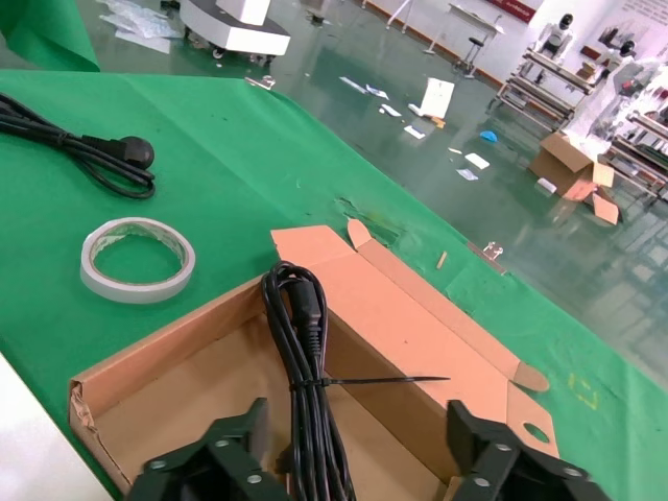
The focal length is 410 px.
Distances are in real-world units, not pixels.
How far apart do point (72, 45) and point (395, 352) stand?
1.246m

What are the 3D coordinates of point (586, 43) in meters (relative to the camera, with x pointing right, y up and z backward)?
(3.699, 3.109, -5.986)

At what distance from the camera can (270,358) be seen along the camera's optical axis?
0.348m

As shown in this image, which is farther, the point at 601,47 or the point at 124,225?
the point at 601,47

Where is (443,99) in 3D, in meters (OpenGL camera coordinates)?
(0.991, 1.424, -3.780)

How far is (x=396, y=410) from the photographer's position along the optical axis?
0.335 m

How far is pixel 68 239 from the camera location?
0.351 m

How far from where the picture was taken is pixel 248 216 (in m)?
0.481

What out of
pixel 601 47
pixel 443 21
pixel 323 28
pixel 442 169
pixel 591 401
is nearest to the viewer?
pixel 591 401

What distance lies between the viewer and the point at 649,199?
5594mm

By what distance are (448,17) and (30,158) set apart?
7.485 metres

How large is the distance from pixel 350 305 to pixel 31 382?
0.801ft

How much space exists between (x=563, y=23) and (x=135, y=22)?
231.72 inches

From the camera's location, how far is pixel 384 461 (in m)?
0.320

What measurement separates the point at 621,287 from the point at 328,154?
3.320 meters

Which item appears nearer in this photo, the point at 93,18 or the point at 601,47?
the point at 93,18

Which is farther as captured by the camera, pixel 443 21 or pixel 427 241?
pixel 443 21

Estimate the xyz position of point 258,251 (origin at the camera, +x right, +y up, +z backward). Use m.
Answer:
(-0.084, 0.002, -0.442)

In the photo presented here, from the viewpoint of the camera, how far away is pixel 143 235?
0.388m

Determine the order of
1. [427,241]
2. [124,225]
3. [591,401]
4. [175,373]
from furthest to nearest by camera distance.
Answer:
[427,241], [591,401], [124,225], [175,373]

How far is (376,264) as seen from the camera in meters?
0.512

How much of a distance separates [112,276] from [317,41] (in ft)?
15.758

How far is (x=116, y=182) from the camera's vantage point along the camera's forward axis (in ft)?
1.391
